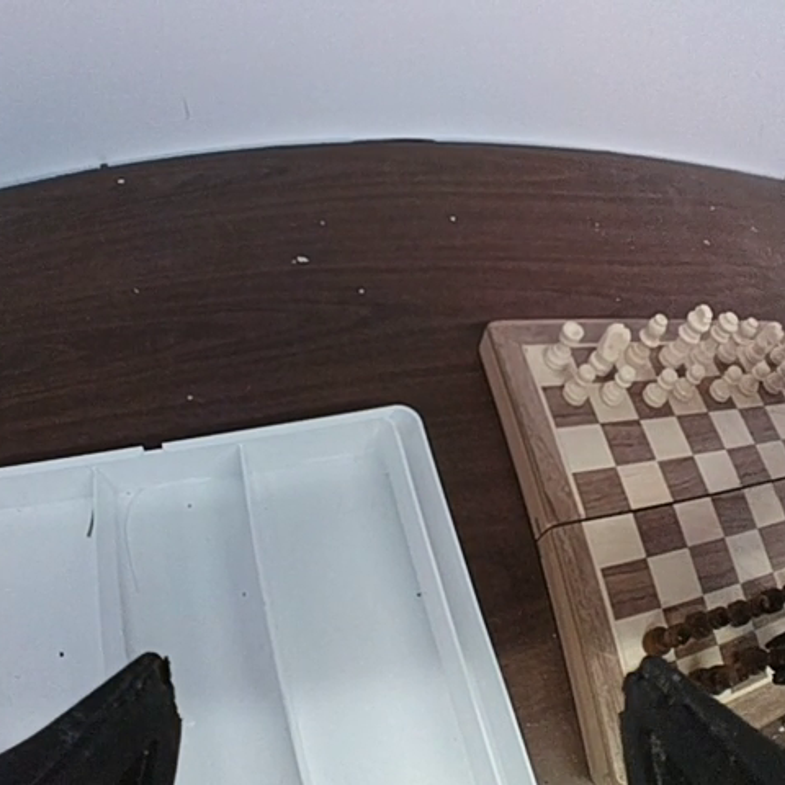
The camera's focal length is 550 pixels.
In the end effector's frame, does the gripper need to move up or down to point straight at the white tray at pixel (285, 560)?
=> Down.
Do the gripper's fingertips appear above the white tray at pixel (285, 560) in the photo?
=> No.
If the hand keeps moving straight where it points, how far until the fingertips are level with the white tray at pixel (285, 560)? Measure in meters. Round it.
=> 0.16 m.
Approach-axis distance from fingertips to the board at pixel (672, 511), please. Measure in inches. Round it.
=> 7 in.
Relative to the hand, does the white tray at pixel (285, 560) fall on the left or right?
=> Left.
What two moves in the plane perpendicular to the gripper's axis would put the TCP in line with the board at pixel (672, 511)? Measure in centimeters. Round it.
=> 16 cm right, then 9 cm down.
